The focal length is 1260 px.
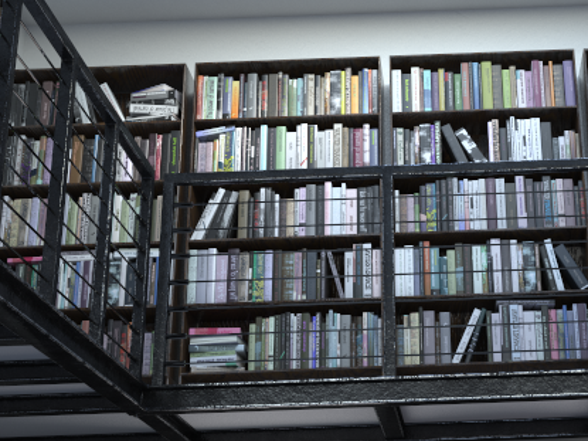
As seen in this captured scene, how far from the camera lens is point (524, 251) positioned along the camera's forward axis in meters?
5.39

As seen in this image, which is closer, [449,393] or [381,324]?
[449,393]

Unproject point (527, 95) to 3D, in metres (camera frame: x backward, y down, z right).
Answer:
(-5.63, -0.57, 1.06)

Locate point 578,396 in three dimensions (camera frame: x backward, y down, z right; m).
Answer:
(-4.50, 0.64, 1.03)

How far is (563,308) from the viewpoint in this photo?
5.29m

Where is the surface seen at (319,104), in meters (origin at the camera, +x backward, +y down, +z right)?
(-5.75, -0.53, 0.12)

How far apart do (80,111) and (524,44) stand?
6.97 ft

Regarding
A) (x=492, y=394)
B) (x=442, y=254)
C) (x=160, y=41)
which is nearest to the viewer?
(x=492, y=394)

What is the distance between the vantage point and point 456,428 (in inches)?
213

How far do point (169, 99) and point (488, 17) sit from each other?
1.60 metres

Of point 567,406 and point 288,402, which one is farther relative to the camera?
point 567,406

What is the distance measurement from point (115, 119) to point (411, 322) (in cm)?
166

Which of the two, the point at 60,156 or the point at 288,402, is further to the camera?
the point at 288,402

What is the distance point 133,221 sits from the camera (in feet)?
18.6

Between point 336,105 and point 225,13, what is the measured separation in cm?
86

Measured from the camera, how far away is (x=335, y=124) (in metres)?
5.78

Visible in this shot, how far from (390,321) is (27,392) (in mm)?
1328

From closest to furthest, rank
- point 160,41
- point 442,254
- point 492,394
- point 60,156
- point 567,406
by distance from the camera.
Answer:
point 60,156, point 492,394, point 567,406, point 442,254, point 160,41

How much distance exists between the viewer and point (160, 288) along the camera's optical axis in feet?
15.9

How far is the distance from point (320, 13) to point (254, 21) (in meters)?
0.33

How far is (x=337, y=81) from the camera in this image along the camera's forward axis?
227 inches

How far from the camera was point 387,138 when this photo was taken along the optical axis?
5.94 meters

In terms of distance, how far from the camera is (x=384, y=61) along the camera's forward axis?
6.07m
